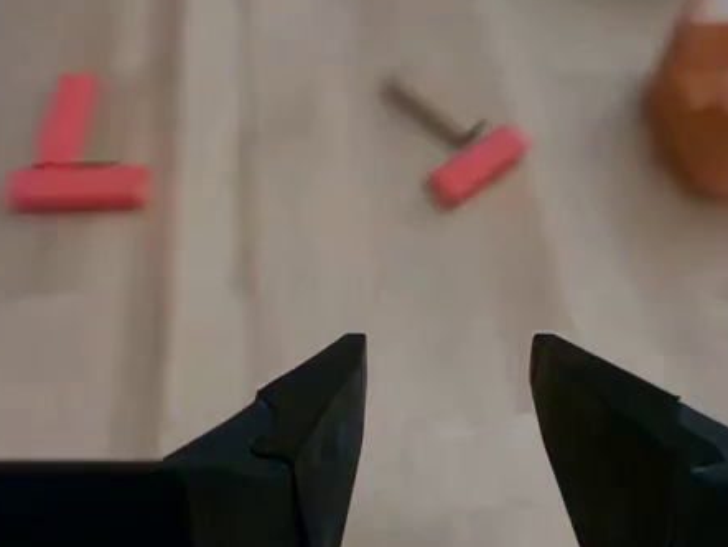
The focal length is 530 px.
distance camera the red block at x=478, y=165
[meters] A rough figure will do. approximately 0.35 m
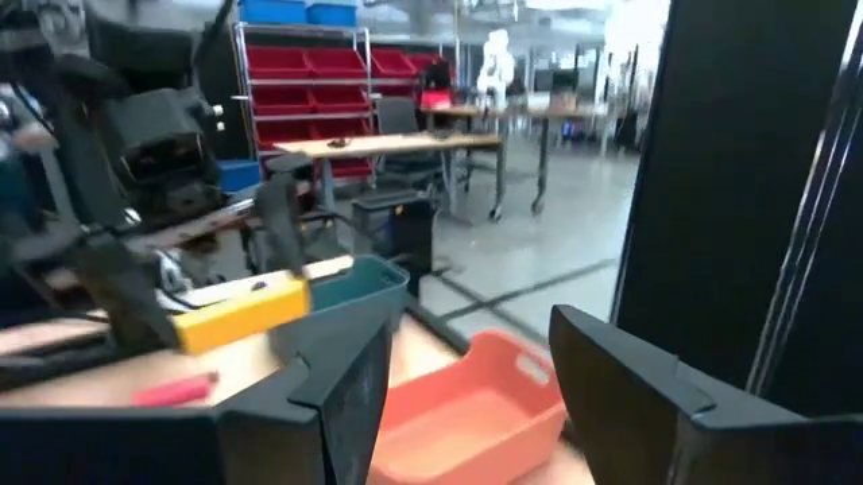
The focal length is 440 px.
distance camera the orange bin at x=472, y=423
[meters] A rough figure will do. approximately 0.46 m
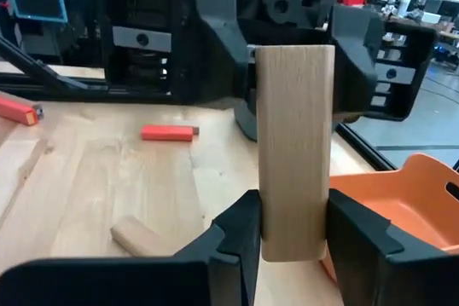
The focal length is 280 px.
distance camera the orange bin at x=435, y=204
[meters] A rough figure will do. approximately 0.36 m
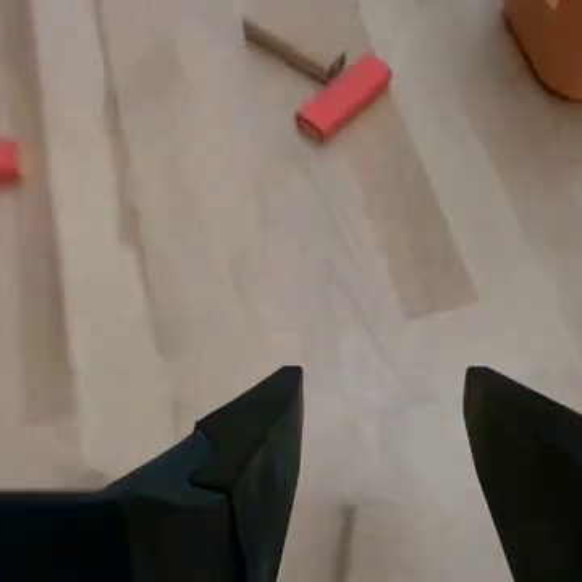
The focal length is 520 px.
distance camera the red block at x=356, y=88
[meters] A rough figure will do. approximately 0.35 m
